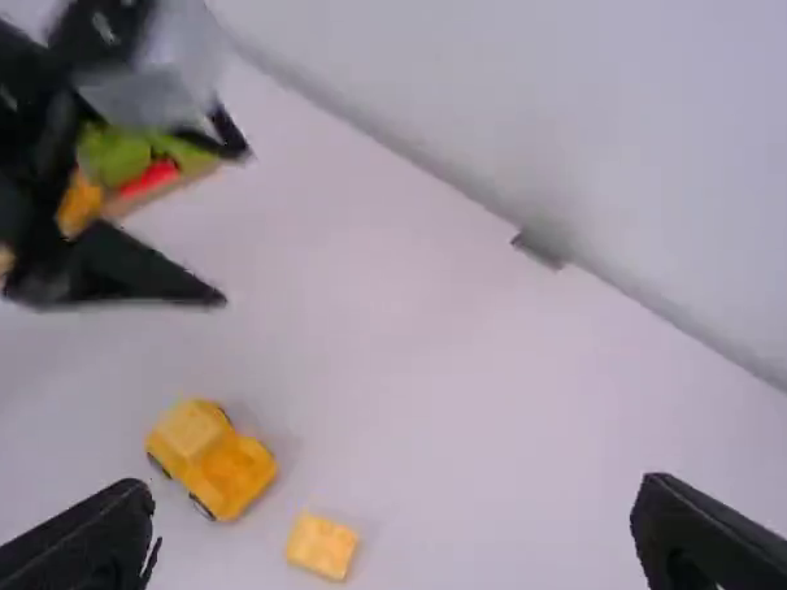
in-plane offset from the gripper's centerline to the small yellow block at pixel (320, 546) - 5.1 cm to the left and 21.9 cm down.
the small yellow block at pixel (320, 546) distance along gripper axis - 17.3 cm.
